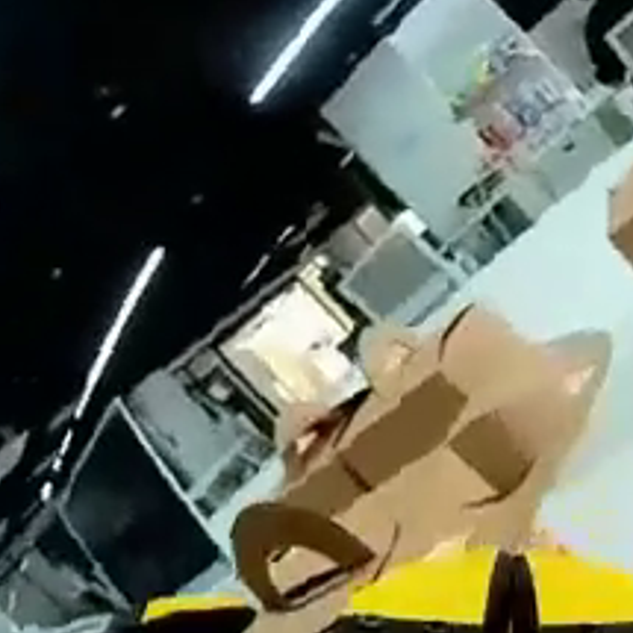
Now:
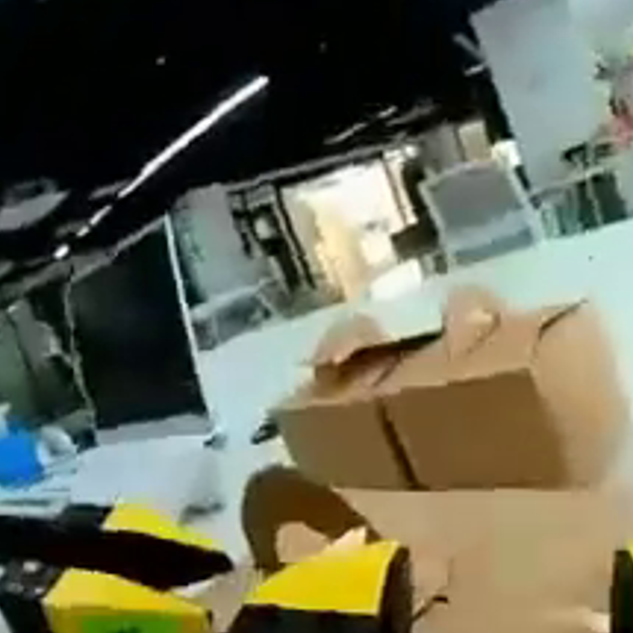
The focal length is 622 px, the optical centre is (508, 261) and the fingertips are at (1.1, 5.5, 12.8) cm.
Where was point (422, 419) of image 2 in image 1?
[379, 456]
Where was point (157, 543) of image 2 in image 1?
[195, 614]
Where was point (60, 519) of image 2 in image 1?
[107, 631]
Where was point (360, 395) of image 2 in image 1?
[324, 462]
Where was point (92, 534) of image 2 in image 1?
[137, 628]
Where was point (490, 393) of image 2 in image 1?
[418, 406]
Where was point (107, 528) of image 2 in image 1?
[147, 619]
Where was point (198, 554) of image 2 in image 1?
[232, 612]
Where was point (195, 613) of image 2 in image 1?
out of view
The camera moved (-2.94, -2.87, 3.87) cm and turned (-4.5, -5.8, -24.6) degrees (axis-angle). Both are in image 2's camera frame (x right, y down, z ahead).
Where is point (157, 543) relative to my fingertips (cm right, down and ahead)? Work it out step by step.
Match in image 1: (195, 614)
Lens distortion: noticeable, but triangulation still works here
With the camera's turn undone = (195, 614) rotated by (4.5, 5.8, 24.6) degrees = (180, 403)
Disparity in y = 403 − 543 = -140 px
Pixels from centre = 403 − 261 = 142 px
Depth = (focal length × move down − pixels from centre × move ahead) / disparity = (622 × (-2.87) − 142 × 3.87) / (-140) = (-1785.14 − 549.54) / (-140) = -2334.68 / (-140) = 16.7 cm
Right of the camera ≈ -11.7 cm
Down from the camera ≈ 9.3 cm
Offset = (right, down, depth) − fingertips = (-11.7, 9.3, 16.7) − (1.1, 5.5, 12.8) = (-12.8, 3.8, 3.9) cm
If I closed now, would that point be between the fingertips? no
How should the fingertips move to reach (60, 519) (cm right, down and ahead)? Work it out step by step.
Match in image 1: (107, 631)
Lens distortion: too large to triangulate
Estimated depth ≈ 16.0 cm
Right of the camera ≈ -15.5 cm
Down from the camera ≈ 8.9 cm
Offset = (right, down, depth) − fingertips = (-15.5, 8.9, 16.0) − (1.1, 5.5, 12.8) = (-16.6, 3.4, 3.2) cm
If I closed now, would that point be between the fingertips? no
